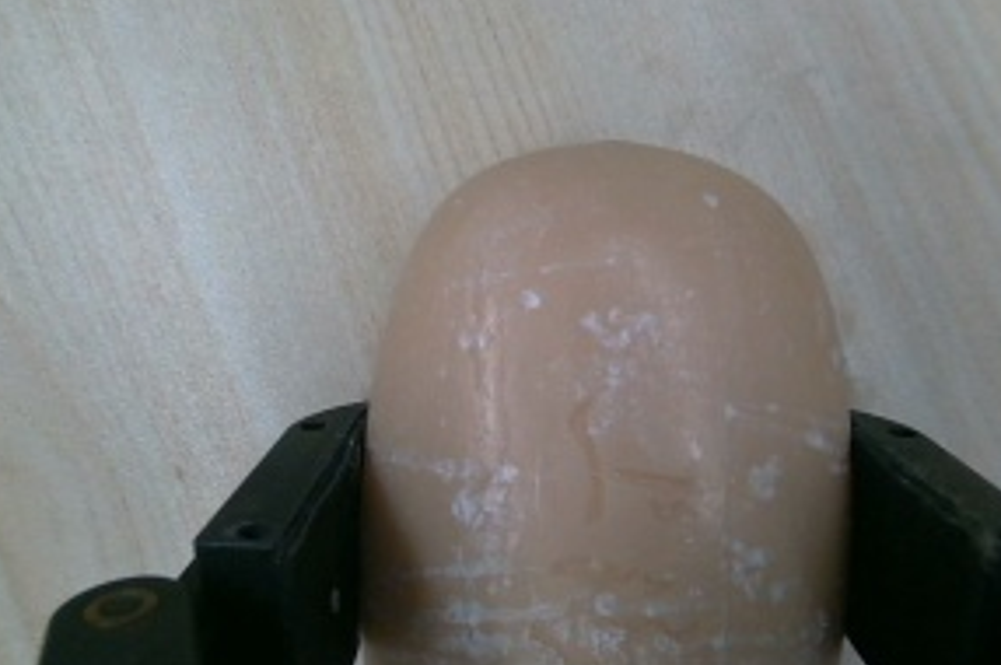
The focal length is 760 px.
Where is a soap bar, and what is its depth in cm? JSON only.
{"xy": [607, 481], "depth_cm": 6.9}
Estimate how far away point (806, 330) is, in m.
0.078
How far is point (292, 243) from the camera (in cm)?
10.8
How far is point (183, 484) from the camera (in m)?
0.108
